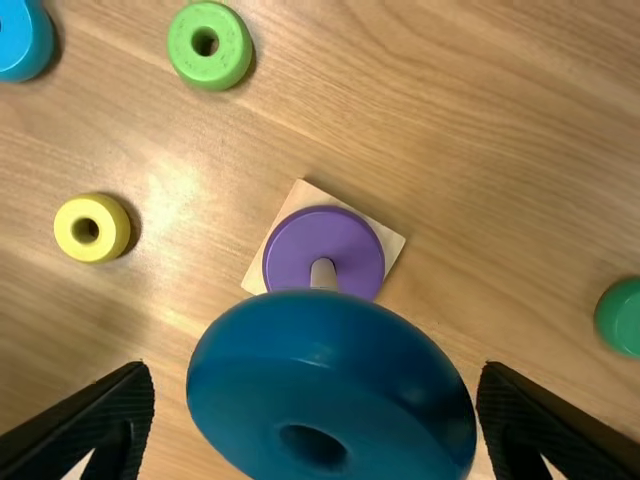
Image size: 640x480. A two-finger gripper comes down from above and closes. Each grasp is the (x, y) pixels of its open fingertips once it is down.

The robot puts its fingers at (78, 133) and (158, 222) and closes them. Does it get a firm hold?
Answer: No

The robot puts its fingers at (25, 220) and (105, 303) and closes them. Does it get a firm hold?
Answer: No

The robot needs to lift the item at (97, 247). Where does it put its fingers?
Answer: [[86, 178], [114, 275]]

